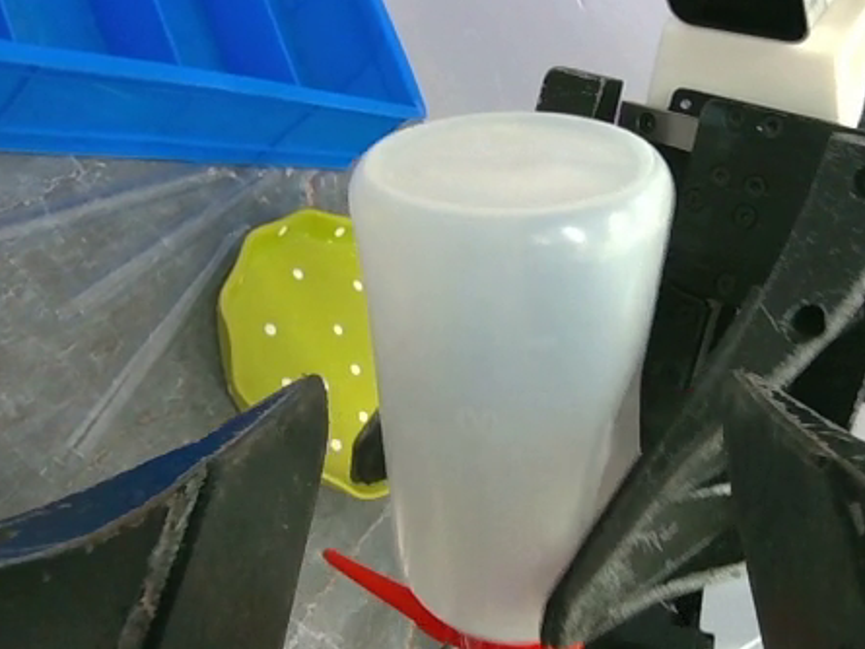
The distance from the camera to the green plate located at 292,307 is 47.6 centimeters.
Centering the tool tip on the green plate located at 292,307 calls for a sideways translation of 14.9 centimeters to the left.
